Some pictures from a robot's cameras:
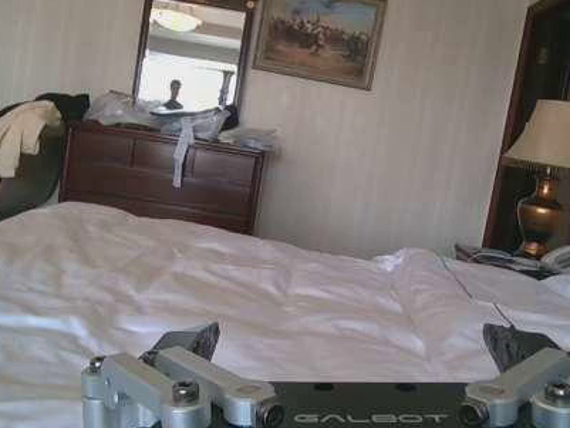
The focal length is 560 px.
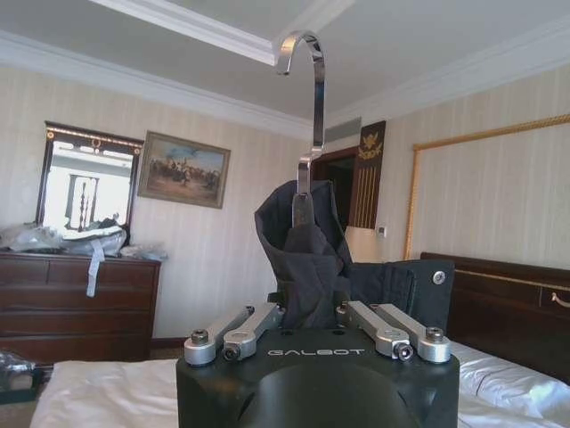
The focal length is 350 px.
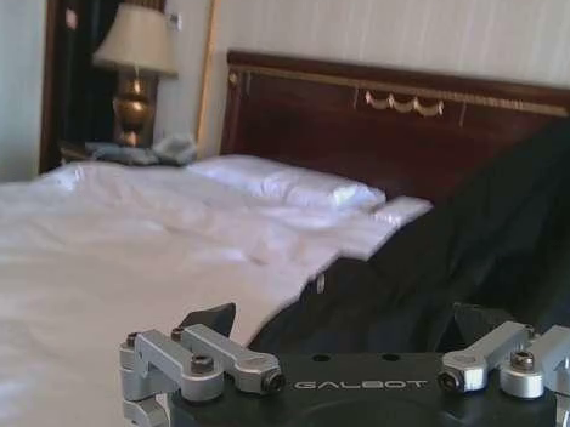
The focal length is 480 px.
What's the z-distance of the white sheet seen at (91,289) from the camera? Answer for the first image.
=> 1.06 m
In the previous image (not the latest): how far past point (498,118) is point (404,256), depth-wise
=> 0.53 m
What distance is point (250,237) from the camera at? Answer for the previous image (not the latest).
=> 3.78 m
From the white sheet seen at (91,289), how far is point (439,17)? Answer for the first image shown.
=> 3.33 m
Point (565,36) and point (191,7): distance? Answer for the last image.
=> 1.91 m
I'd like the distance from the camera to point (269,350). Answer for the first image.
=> 0.88 m
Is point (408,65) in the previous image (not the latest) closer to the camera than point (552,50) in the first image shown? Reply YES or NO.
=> YES
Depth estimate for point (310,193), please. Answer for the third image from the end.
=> 3.86 m
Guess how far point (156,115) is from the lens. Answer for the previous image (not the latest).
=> 3.30 m
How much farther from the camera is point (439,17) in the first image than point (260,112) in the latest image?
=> 1.27 m
